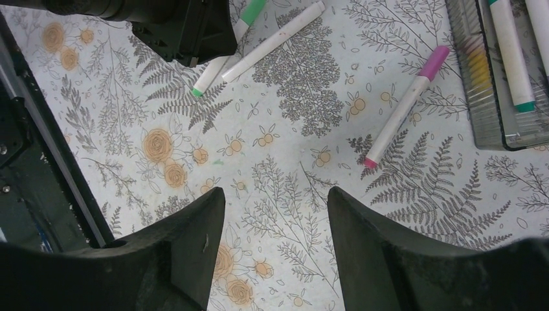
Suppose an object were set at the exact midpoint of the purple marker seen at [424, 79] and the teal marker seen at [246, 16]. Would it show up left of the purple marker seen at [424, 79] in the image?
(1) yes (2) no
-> (1) yes
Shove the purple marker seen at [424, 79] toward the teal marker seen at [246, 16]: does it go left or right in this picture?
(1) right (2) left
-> (2) left
